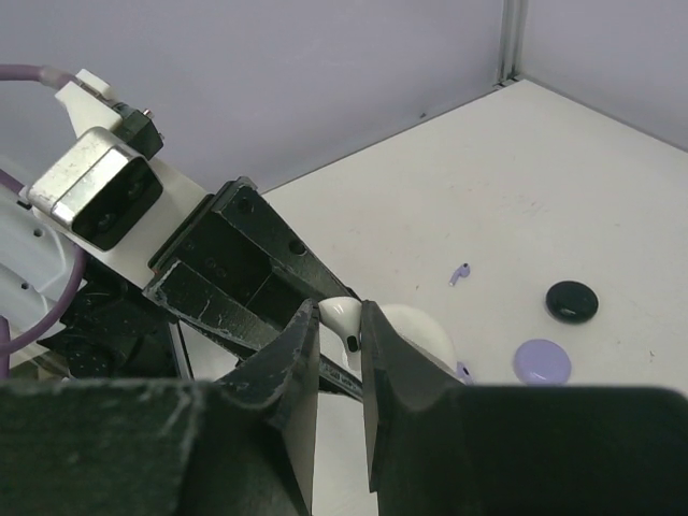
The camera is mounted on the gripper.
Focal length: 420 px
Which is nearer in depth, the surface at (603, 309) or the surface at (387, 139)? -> The surface at (603, 309).
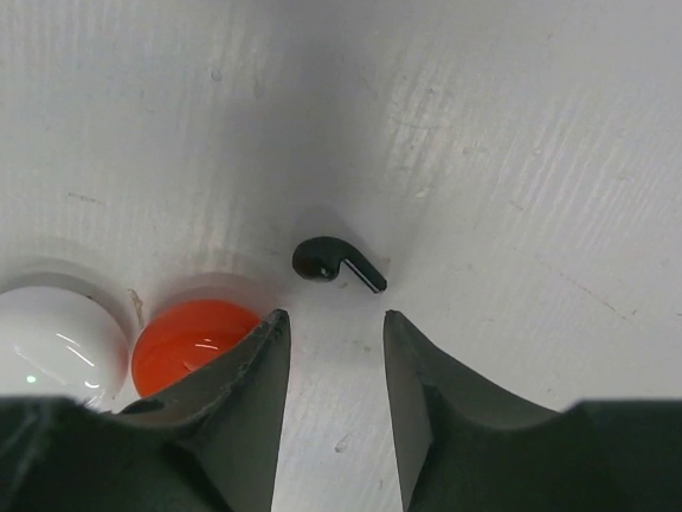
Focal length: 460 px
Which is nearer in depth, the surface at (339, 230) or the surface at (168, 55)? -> The surface at (168, 55).
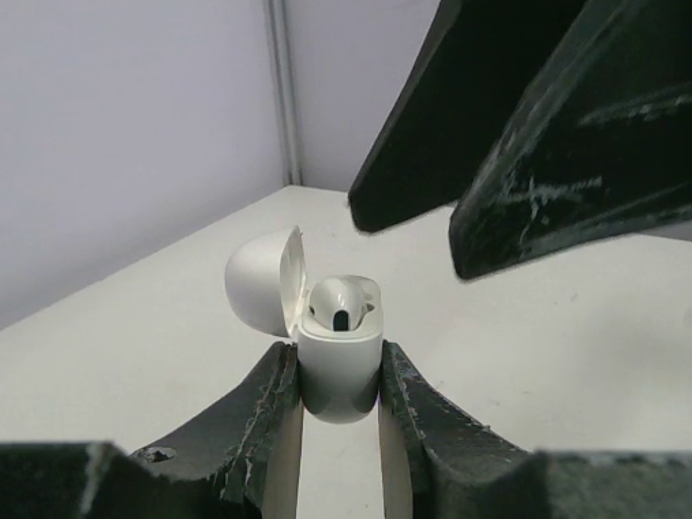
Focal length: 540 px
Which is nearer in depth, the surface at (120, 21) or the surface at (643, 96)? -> The surface at (643, 96).
